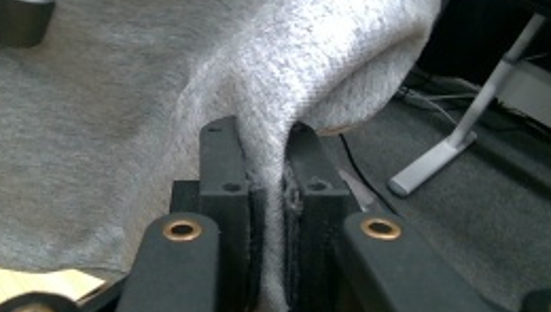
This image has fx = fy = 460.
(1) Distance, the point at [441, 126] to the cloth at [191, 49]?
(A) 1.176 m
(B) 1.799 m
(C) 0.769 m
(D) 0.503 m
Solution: B
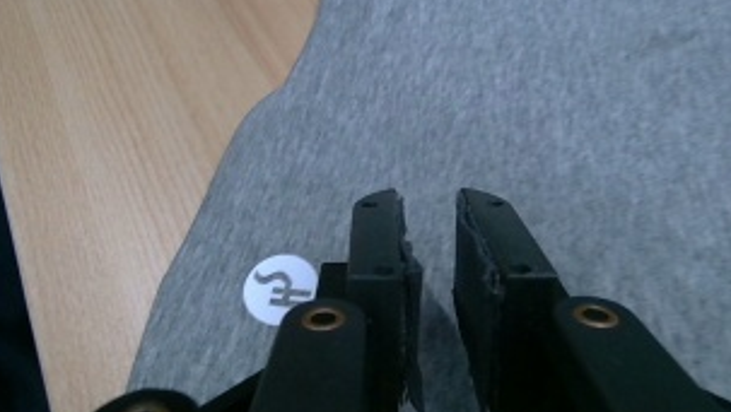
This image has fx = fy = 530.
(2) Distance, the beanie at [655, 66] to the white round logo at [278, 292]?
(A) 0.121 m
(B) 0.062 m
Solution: A
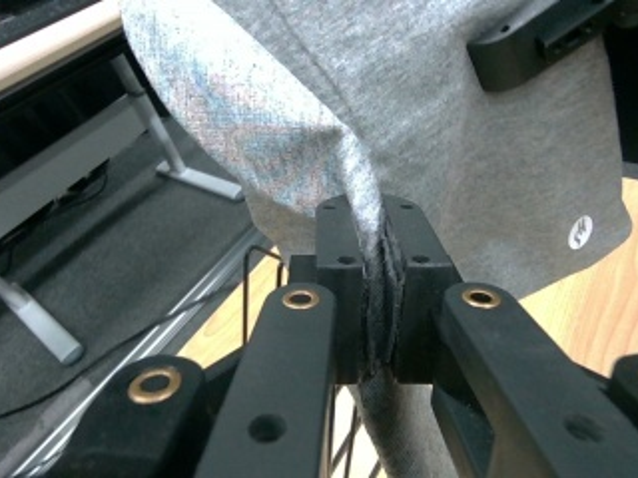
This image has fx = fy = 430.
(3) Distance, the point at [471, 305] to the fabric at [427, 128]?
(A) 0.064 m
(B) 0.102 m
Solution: B
